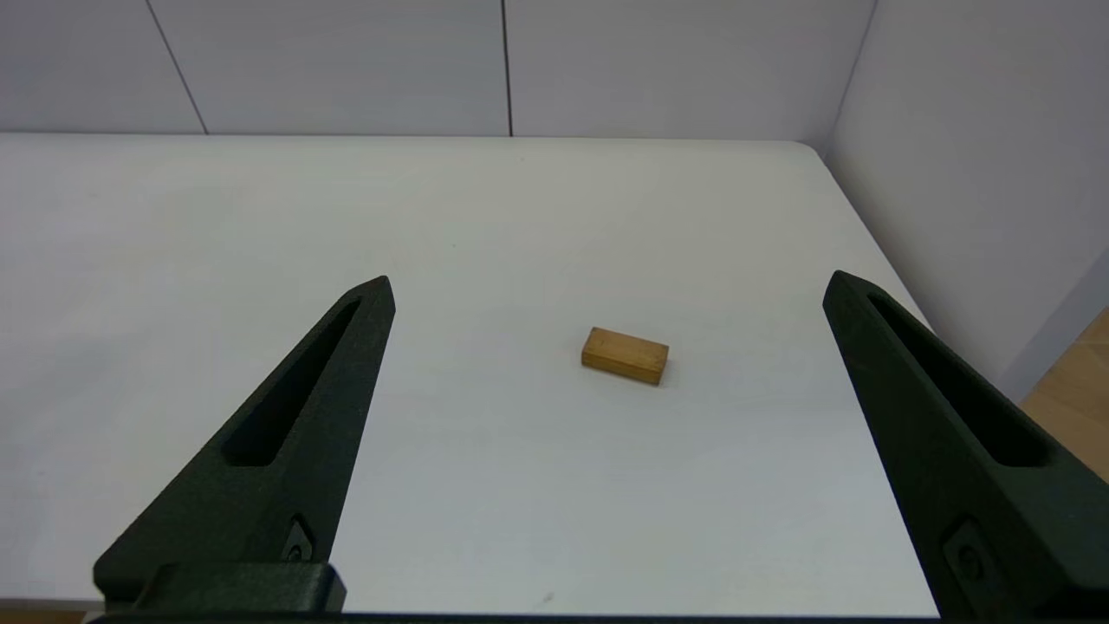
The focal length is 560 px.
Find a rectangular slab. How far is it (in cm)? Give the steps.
Position in the image: (624, 354)
Edge pixels: (584, 345), (664, 366)
Apparent size = √((664 - 584)² + (366 - 345)²) = 83 px
True size ≈ 5.5 cm
Distance from the camera = focal length × true size / apparent size = 560 × 5.5 / 83 = 37.1 cm
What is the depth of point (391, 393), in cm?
37.1
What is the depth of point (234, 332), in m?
0.419
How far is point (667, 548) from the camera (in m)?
0.290
